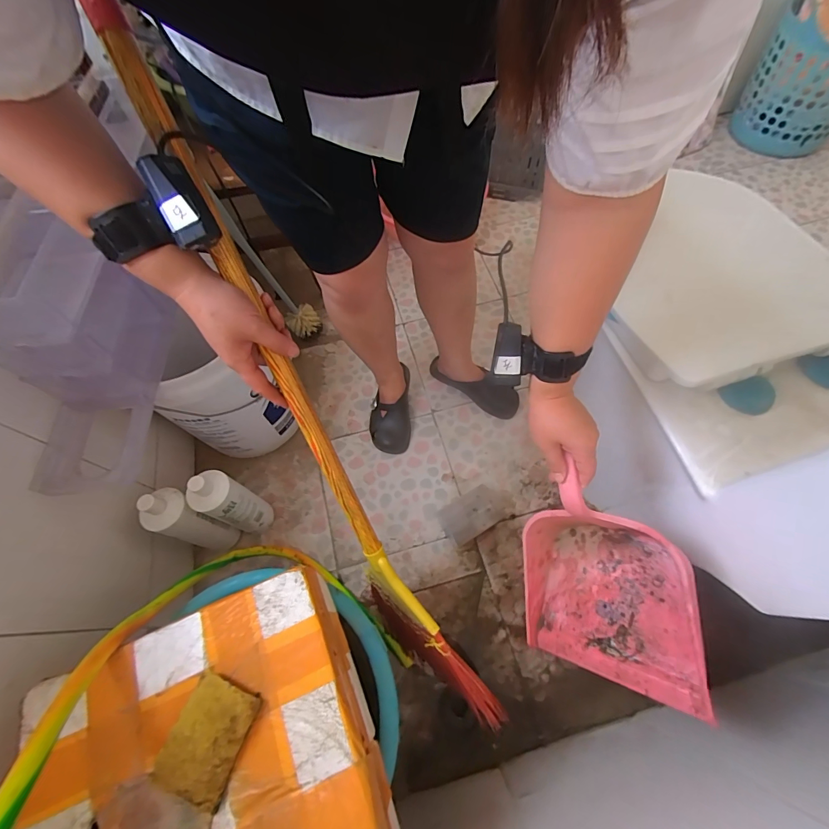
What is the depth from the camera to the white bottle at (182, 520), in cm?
72.2
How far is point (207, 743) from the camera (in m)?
0.341
